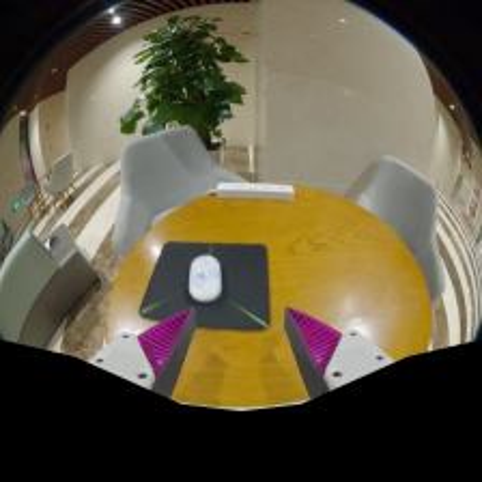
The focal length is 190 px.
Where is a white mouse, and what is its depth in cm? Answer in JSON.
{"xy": [205, 285], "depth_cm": 32.4}
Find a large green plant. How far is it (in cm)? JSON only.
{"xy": [168, 89], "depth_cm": 94.2}
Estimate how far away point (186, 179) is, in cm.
106.1
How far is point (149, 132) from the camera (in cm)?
100.9
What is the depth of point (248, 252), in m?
0.413
